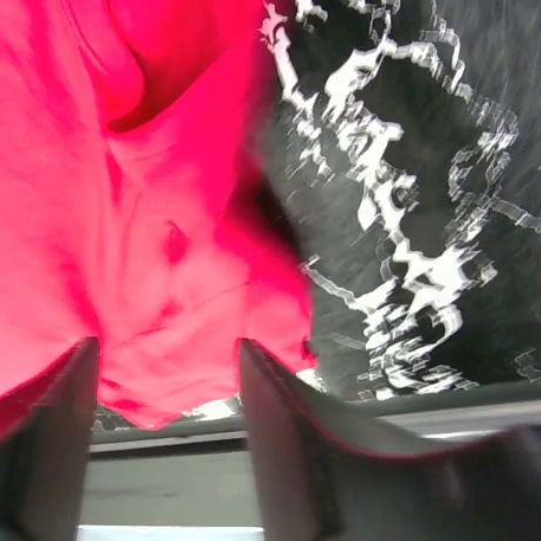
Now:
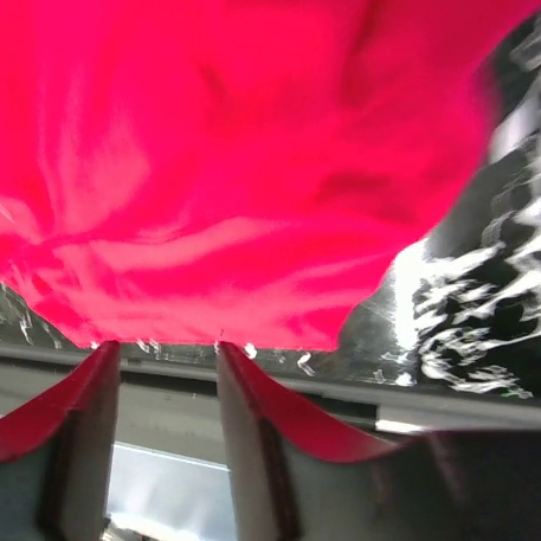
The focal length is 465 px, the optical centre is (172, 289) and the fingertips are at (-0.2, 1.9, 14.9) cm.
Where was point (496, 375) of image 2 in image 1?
[441, 374]
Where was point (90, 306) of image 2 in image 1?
[143, 391]
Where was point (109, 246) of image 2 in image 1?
[146, 340]
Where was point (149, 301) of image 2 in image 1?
[183, 373]
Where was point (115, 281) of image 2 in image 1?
[158, 365]
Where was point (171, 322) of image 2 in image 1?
[202, 387]
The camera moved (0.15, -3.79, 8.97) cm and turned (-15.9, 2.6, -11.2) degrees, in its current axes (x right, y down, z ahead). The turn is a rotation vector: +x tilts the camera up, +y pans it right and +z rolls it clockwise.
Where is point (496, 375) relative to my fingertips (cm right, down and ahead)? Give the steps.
In image 1: (441, 374)
Lens distortion: small
With the camera's turn undone = (441, 374) rotated by (15.9, -2.6, 11.2) degrees = (399, 290)
Parallax in x = 399 - 496 = -97 px
Pixels from centre = 399 - 172 = 227 px
Depth = (focal length * move right - pixels from centre * move ahead) / parallax = (465 * 0.15 - 227 * 8.97) / (-97) = (69.75 - 2036.19) / (-97) = -1966.44 / (-97) = 20.3 cm
Right of the camera: about 14.3 cm
Down from the camera: about 3.8 cm
Offset = (right, down, depth) - fingertips = (14.3, 3.8, 20.3) - (-0.2, 1.9, 14.9) = (14.5, 1.9, 5.4) cm
Would the fingertips close on that exact spot? no
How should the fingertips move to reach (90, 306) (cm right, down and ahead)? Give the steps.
In image 1: (143, 391)
Lens distortion: small
With the camera's turn undone = (143, 391) rotated by (15.9, -2.6, 11.2) degrees = (116, 252)
Parallax in y = 252 - 306 = -54 px
Pixels from centre = 252 - 289 = -37 px
Depth = (focal length * move down - pixels from centre * move ahead) / parallax = (465 * (-3.79) - (-37) * 8.97) / (-54) = (-1762.35 - (-331.89)) / (-54) = -1430.46 / (-54) = 26.5 cm
Right of the camera = (x - centre x) * depth / focal length = (90 - 172) * 26.5 / 465 = -4.7 cm
Down from the camera = (y - centre y) * depth / focal length = (306 - 289) * 26.5 / 465 = 1.0 cm
Offset = (right, down, depth) - fingertips = (-4.7, 1.0, 26.5) - (-0.2, 1.9, 14.9) = (-4.5, -0.9, 11.6) cm
Would the fingertips close on that exact spot? no
